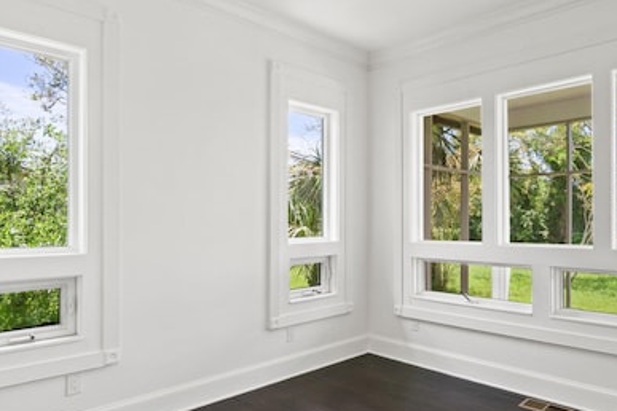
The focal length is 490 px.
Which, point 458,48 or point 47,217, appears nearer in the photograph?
point 47,217

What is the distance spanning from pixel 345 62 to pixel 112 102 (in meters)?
2.23

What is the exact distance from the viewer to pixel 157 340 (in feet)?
11.5

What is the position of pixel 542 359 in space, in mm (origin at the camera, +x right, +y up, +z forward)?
(1766, -1160, 3473)

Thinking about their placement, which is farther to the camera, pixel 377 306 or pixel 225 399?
pixel 377 306

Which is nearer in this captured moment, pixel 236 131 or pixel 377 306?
pixel 236 131

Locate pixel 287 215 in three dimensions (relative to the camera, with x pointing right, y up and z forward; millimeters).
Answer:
(-156, -91, 4320)

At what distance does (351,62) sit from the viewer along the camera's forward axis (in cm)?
479

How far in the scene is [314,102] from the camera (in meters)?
4.46

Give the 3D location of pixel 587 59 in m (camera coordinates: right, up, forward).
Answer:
(1.98, 1.04, 3.26)

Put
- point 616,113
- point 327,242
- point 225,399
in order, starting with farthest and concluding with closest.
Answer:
point 327,242 → point 225,399 → point 616,113

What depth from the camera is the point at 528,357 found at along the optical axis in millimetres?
3564

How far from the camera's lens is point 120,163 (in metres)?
3.37

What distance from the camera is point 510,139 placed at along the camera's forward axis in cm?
390

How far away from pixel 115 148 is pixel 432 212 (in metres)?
2.67

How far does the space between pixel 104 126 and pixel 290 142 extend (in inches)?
62.4

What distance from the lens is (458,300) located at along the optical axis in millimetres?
4199

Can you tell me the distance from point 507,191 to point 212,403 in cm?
281

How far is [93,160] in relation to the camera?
10.7 ft

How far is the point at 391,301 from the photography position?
4.67 m

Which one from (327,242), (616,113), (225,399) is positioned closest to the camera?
(616,113)

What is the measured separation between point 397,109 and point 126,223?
2.59 metres

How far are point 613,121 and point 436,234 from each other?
179 cm
